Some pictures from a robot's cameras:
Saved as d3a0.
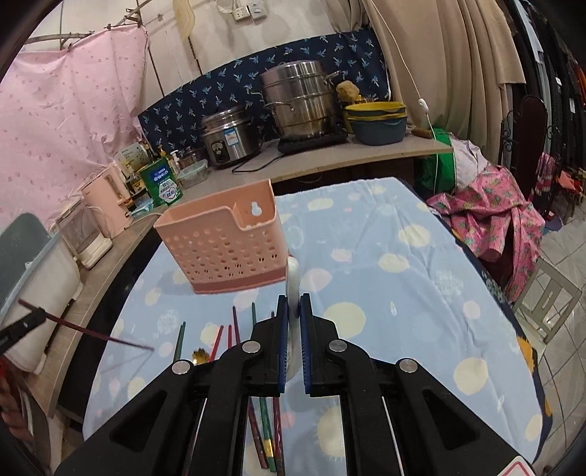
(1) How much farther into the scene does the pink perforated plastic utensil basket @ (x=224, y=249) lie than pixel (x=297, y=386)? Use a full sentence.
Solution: The depth gap between pixel (x=297, y=386) and the farther pink perforated plastic utensil basket @ (x=224, y=249) is 9.6 cm.
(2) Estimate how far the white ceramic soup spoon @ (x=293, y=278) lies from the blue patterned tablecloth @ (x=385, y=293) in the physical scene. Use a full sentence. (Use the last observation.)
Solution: The 3D distance between the blue patterned tablecloth @ (x=385, y=293) and the white ceramic soup spoon @ (x=293, y=278) comes to 21.4 cm.
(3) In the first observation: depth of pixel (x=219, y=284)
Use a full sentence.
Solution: The z-distance from the camera to pixel (x=219, y=284) is 35.9 cm.
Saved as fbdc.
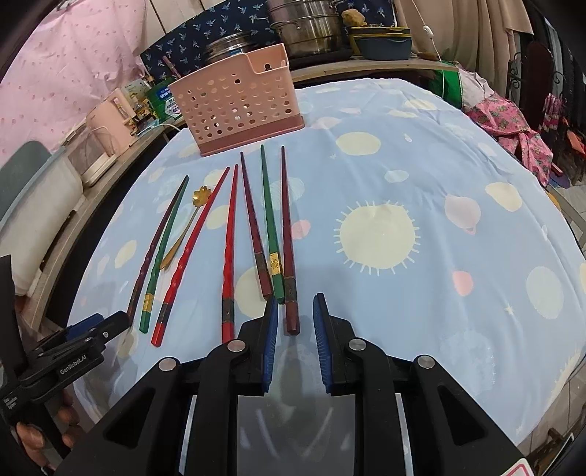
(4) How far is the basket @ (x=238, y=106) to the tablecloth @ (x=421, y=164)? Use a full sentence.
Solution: The distance from the basket @ (x=238, y=106) to the tablecloth @ (x=421, y=164) is 26.2 cm.
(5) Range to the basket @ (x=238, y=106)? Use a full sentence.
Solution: From the viewpoint of this photo, the basket @ (x=238, y=106) is 28.5 cm away.
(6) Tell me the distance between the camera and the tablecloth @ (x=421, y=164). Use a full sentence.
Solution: The picture puts the tablecloth @ (x=421, y=164) at a depth of 19.9 cm.
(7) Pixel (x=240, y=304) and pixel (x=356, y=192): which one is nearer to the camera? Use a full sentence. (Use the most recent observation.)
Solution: In the depth comparison of pixel (x=240, y=304) and pixel (x=356, y=192), the closer one is pixel (x=240, y=304).
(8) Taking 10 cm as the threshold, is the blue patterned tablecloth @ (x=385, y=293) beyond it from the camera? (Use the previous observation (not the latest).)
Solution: yep
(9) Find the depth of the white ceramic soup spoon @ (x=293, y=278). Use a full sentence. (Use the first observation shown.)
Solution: As far as I can tell, the white ceramic soup spoon @ (x=293, y=278) is 11.5 cm from the camera.
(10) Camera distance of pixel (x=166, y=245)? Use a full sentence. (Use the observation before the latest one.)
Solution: Pixel (x=166, y=245) sits 31.6 cm from the camera.
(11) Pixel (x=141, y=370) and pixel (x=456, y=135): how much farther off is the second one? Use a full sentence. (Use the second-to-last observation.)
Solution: Pixel (x=456, y=135) sits deeper in the scene than pixel (x=141, y=370), by 67.9 cm.
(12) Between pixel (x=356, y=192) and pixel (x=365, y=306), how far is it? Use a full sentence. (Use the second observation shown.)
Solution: Measured in 3D, the distance from pixel (x=365, y=306) to pixel (x=356, y=192) is 10.8 cm.
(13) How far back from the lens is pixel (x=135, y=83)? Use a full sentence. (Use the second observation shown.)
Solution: Pixel (x=135, y=83) has a depth from the camera of 81.4 cm.
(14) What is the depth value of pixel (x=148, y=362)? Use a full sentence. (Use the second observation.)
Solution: Pixel (x=148, y=362) has a depth from the camera of 14.3 cm.
